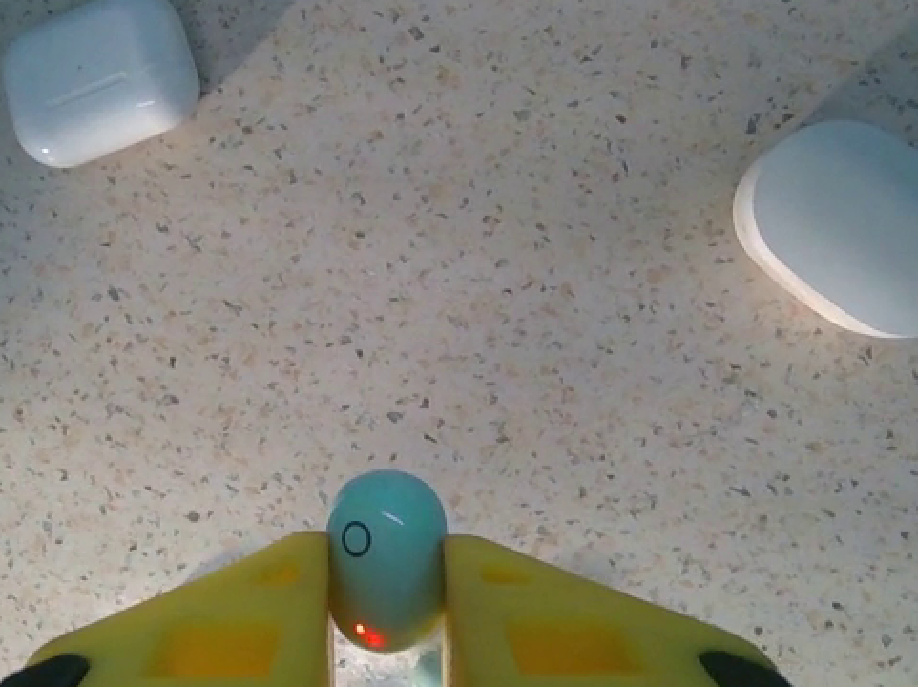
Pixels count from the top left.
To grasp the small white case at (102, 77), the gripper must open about six centimetres.
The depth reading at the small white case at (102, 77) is twenty-two centimetres.
